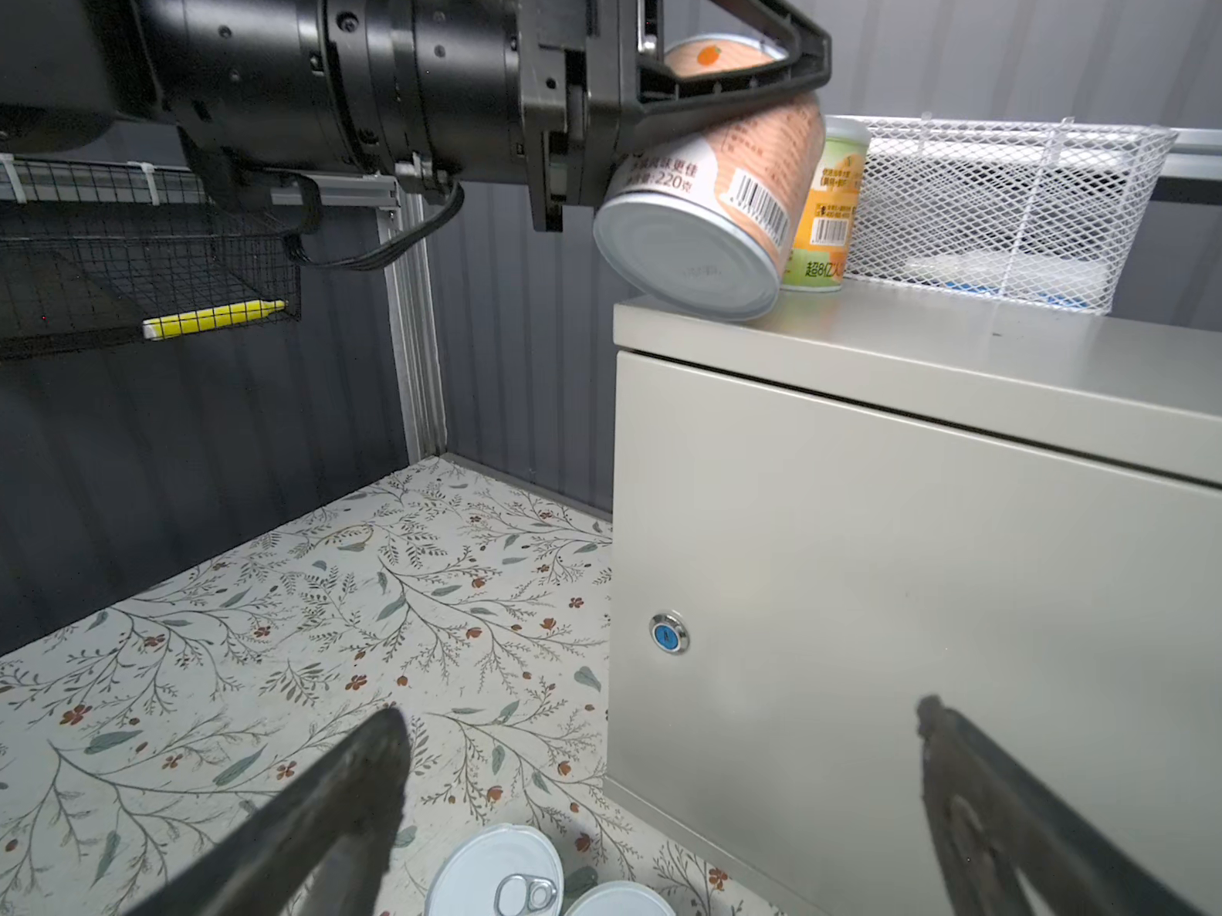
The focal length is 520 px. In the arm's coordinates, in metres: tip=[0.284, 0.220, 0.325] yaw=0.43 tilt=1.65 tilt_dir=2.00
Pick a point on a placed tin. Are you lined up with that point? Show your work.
Placed tin: at (693, 223)
Spot straight below the gripper: below the picture
Offset right in the picture ~ 0.005 m
Offset up in the picture ~ 0.116 m
Picture right, in the arm's axes = (cos(yaw), sin(yaw)) = (cos(0.43), sin(0.43)) = (0.909, 0.417)
Picture up, in the arm's axes = (-sin(yaw), cos(yaw)) = (-0.417, 0.909)
Move = offset right * picture right + offset up * picture up = 0.005 * (0.909, 0.417) + 0.116 * (-0.417, 0.909) = (-0.044, 0.108) m
Target = tip + move = (0.284, 0.220) + (-0.044, 0.108) = (0.240, 0.328) m
Distance to move = sqrt((-0.044)**2 + 0.108**2) = 0.117 m
Lined up (within 0.02 m)? 0.117 >= 0.02, so no
